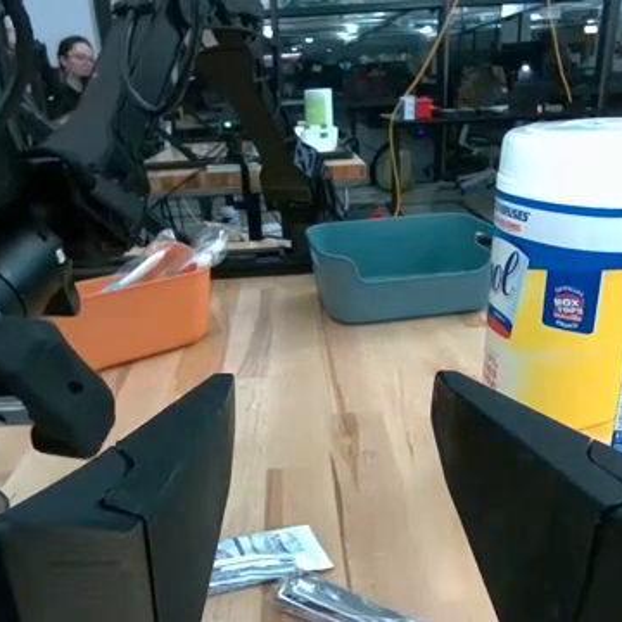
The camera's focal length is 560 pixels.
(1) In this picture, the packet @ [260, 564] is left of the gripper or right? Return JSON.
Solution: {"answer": "left"}
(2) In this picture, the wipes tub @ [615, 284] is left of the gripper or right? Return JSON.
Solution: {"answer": "right"}
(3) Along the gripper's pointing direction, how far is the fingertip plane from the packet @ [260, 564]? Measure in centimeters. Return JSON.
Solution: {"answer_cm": 13.4}
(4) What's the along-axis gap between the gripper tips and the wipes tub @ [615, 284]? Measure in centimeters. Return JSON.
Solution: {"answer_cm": 13.3}
